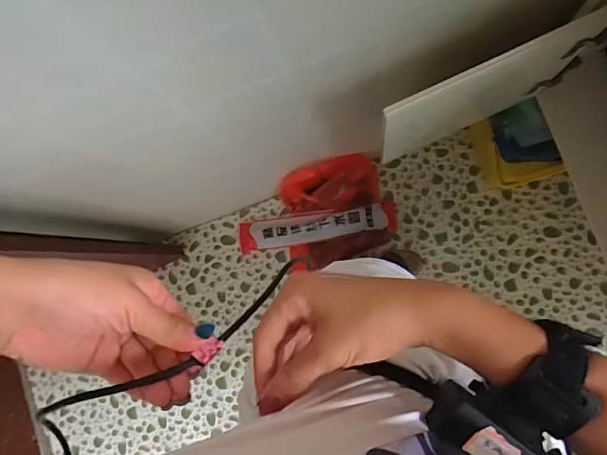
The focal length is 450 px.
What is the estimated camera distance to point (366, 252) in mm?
1281

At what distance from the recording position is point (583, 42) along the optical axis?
667mm

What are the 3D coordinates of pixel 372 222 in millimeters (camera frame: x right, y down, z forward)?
(192, -14, 1230)

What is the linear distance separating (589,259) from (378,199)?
587 millimetres

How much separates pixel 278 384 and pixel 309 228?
3.287ft

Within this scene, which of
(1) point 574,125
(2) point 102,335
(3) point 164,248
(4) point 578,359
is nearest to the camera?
(4) point 578,359

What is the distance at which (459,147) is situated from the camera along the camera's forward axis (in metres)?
1.260

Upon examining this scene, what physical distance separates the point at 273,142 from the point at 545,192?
0.790 m

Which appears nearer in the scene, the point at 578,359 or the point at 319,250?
the point at 578,359

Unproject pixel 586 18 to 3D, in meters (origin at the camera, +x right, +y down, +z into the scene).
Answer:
(0.409, -0.302, 0.632)

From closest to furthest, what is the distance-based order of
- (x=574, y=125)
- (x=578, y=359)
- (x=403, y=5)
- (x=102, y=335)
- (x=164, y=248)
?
(x=578, y=359) → (x=102, y=335) → (x=403, y=5) → (x=574, y=125) → (x=164, y=248)

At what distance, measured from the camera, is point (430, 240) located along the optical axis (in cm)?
125.7

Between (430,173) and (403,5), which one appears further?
(430,173)

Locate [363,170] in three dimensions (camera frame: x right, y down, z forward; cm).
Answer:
(16.9, -16.3, 125.9)

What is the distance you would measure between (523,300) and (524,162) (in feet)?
1.372

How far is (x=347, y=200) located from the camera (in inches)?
48.86

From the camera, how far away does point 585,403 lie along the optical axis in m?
0.213

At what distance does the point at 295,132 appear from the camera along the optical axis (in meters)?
0.959

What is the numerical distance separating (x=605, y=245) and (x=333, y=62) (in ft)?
2.269

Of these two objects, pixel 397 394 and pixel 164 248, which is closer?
pixel 397 394

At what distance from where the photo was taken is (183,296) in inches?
53.25

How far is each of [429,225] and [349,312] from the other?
3.489 ft

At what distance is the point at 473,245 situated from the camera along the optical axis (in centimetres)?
123.6
